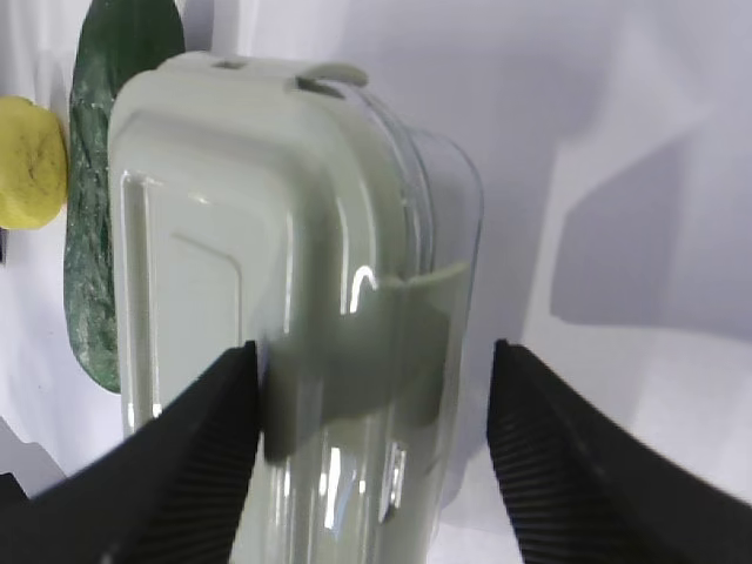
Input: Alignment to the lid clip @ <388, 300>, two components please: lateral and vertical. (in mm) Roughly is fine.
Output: 3 right, then 26 up
